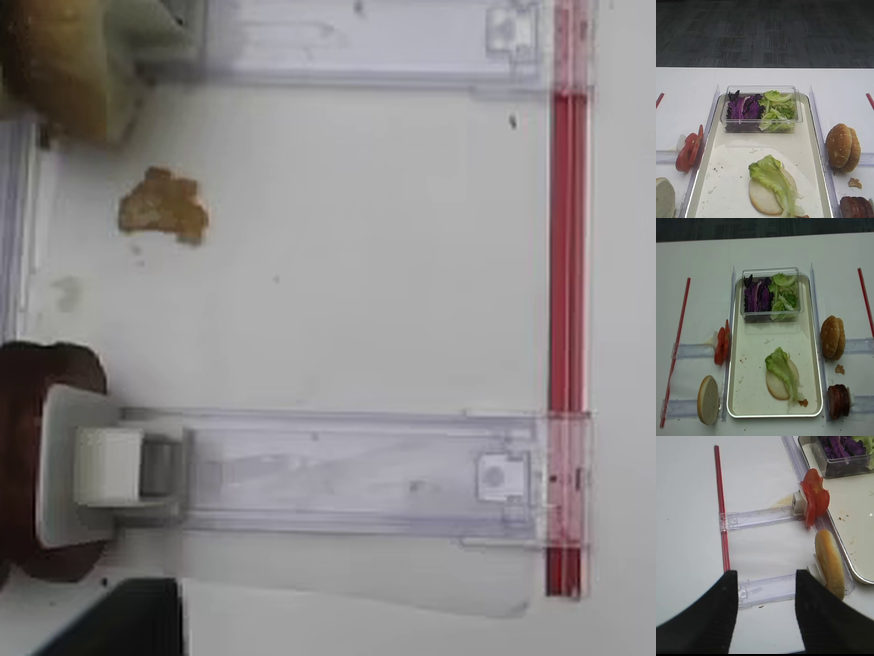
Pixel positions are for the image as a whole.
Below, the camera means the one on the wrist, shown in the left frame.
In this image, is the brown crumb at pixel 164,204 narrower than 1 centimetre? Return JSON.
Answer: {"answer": false}
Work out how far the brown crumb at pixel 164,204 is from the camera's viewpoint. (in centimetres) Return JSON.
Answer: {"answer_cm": 34.1}
